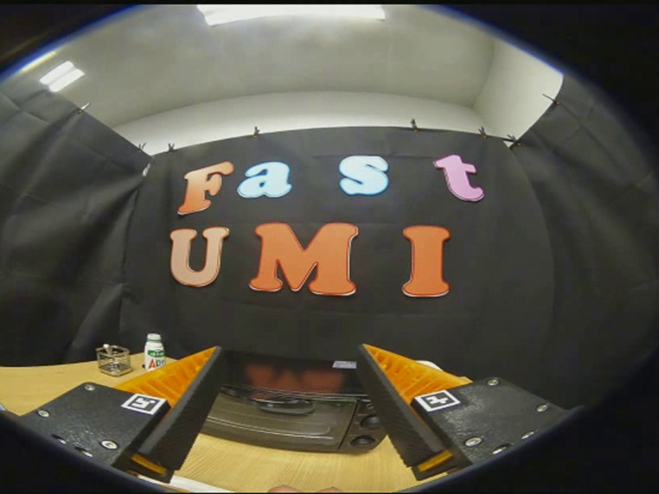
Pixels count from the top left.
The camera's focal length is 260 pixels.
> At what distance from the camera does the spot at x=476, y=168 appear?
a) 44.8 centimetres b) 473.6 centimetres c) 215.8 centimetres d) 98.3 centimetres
d)
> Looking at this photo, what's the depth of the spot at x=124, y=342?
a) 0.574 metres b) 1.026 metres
b)
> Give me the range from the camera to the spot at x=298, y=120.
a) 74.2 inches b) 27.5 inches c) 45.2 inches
a)
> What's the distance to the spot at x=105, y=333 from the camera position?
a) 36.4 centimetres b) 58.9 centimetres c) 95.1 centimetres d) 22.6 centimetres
c)
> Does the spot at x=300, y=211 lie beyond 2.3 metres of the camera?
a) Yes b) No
b)
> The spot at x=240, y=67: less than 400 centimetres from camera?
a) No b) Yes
b)
